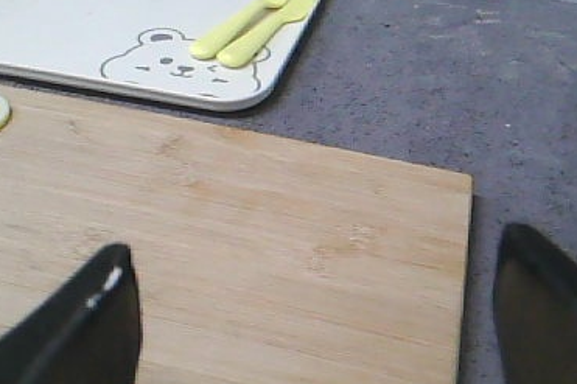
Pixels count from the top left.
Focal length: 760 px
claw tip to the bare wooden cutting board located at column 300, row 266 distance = 251 mm.
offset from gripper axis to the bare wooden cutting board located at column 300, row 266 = Left: 8 mm and down: 138 mm.
